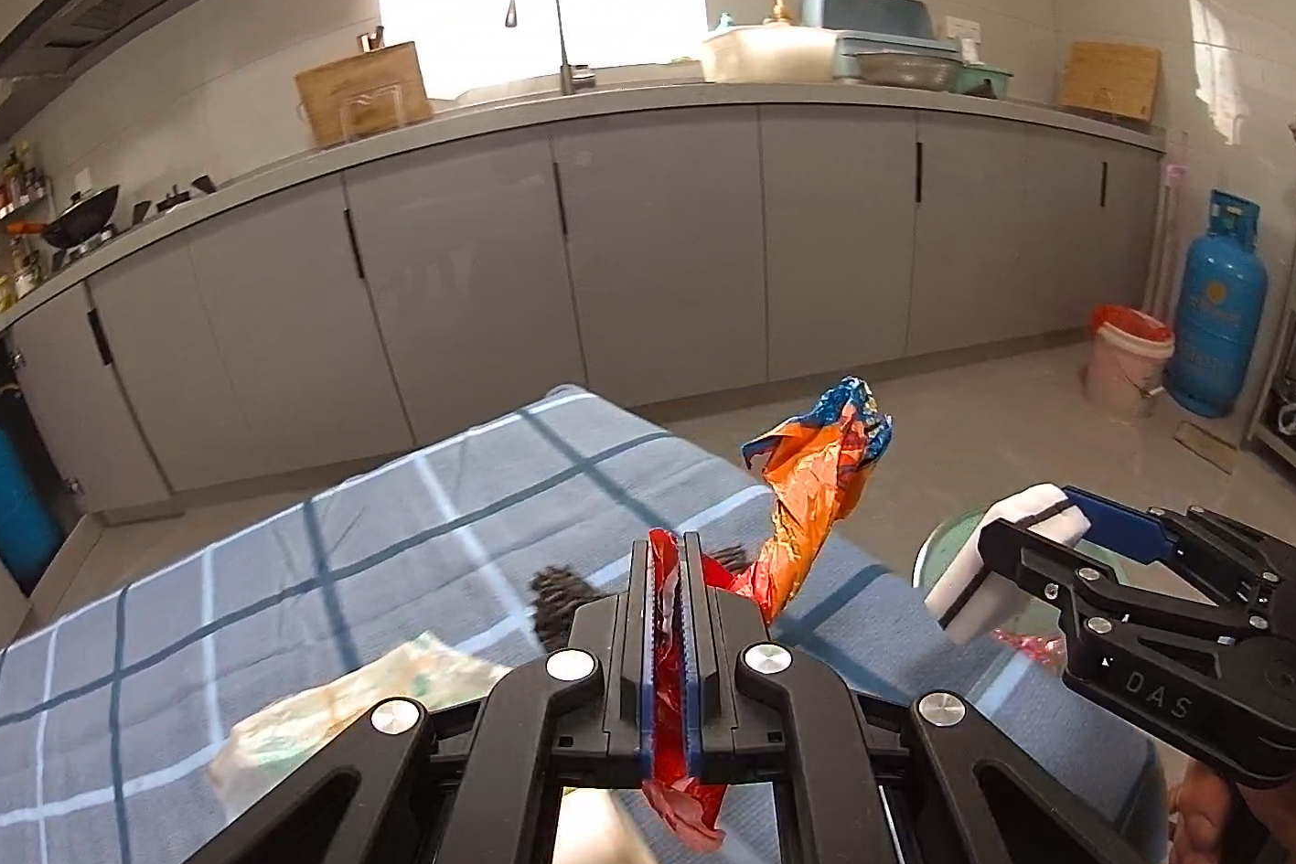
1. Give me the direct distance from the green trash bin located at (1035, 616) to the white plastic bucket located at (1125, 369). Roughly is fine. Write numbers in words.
One hundred eight centimetres.
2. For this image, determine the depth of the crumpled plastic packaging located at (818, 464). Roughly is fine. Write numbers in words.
Seventeen centimetres.
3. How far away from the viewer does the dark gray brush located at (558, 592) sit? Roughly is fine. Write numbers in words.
Twenty-eight centimetres.
